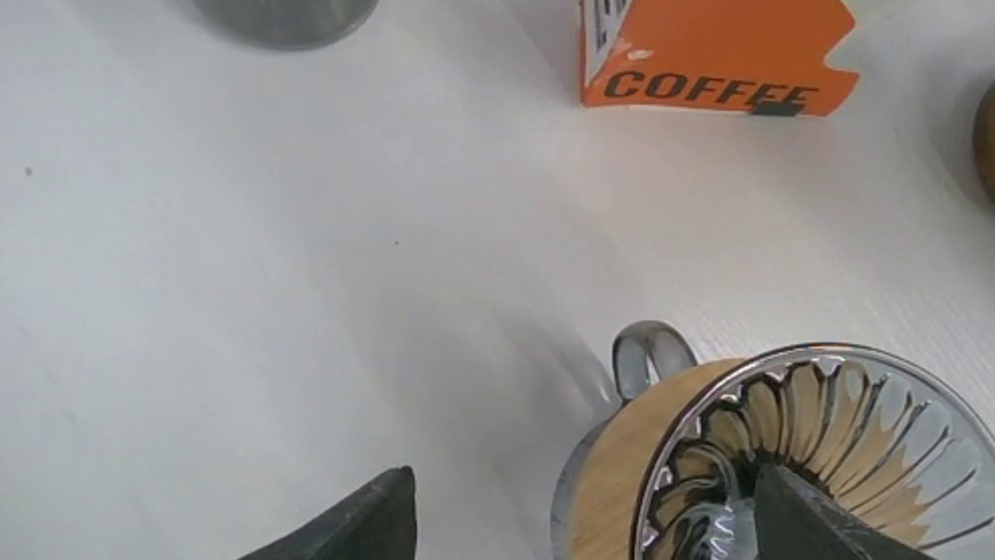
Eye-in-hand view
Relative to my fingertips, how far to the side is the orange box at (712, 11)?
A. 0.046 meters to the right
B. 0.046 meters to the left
A

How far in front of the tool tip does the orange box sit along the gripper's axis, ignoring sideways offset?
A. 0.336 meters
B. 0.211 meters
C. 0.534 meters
B

